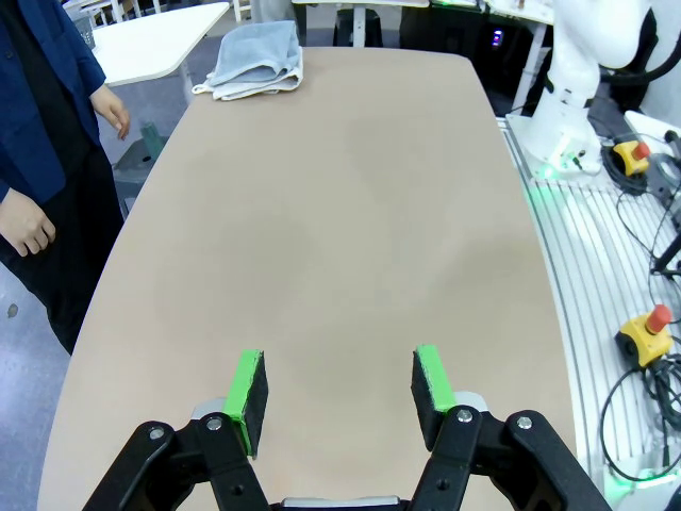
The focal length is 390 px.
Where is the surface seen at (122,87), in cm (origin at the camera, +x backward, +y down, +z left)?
(-252.7, -140.3, 171.9)

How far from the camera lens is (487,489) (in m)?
0.316

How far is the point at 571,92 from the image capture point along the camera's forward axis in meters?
0.629

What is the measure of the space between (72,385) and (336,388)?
32.2 cm

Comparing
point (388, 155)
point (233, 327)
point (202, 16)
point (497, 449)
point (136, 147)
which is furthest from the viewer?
point (136, 147)

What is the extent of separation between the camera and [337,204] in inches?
20.68

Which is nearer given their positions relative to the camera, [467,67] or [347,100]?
[347,100]

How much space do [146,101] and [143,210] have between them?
7.773 ft

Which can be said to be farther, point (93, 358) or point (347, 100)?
point (347, 100)

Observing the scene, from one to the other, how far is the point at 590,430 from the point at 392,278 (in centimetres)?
39.4

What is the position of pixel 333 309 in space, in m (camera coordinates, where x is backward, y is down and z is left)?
(-0.435, 0.051, 0.006)

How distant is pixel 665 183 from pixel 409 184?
767mm

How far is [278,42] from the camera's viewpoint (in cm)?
69.2

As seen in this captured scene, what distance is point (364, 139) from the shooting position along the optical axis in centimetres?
60.8

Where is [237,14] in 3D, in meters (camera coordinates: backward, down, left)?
(-3.152, -2.442, 0.986)

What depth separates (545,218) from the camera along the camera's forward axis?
2.267ft

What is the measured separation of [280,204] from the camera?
52.9 centimetres

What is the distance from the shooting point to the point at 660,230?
26.98 inches

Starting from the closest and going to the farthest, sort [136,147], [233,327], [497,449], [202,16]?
[497,449] < [233,327] < [202,16] < [136,147]

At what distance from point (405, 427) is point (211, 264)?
303 mm

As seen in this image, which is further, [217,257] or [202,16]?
[202,16]

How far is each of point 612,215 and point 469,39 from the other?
131.9cm

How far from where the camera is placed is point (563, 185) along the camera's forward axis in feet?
2.454
